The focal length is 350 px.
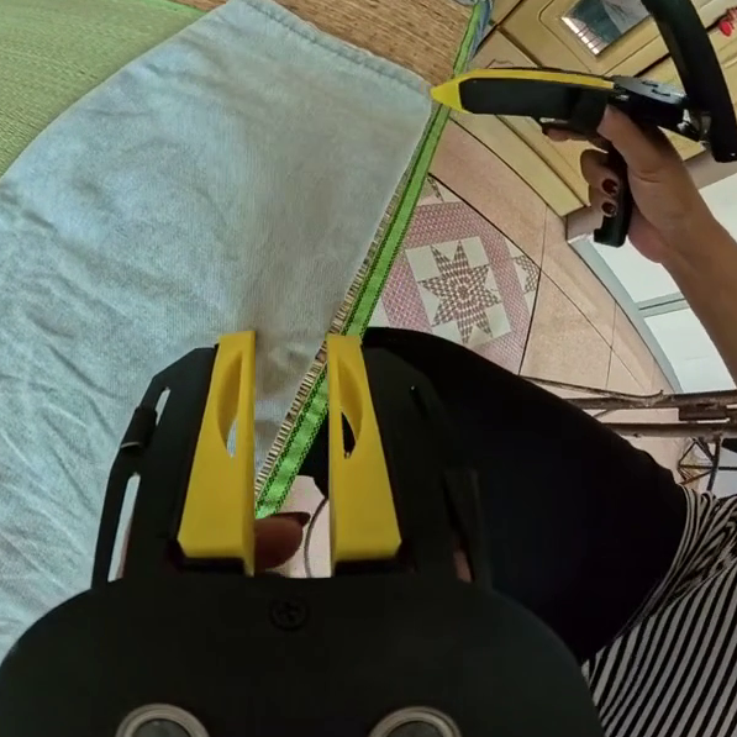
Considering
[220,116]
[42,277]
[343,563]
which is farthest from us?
[220,116]

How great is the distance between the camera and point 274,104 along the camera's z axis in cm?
23.6

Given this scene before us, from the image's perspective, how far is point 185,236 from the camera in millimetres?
202

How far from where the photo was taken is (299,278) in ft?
0.75

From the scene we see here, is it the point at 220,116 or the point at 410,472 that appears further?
the point at 220,116

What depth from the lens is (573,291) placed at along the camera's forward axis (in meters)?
1.52

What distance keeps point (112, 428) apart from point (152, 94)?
27.6 cm

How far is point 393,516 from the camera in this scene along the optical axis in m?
0.07

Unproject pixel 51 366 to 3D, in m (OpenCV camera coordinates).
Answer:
(-0.199, 0.001, 0.158)

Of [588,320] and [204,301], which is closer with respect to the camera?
[204,301]

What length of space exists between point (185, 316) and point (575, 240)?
71.97 inches

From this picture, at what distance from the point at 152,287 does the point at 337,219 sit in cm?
14.2

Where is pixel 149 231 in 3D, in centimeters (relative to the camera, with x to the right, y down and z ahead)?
(-14.5, -9.4, 19.2)

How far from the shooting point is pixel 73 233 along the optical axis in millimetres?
167

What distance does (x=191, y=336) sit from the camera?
0.20 metres

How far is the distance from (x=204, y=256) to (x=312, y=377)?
0.11m

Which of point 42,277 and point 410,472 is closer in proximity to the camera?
point 410,472

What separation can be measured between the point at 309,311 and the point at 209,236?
0.09m

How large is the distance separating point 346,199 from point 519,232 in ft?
4.41

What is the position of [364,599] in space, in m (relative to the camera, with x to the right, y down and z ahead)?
(0.001, 0.039, 0.052)

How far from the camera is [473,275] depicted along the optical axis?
116.4 cm

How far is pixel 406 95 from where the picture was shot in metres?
0.29

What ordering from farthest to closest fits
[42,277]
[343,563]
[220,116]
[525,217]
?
[525,217], [220,116], [42,277], [343,563]
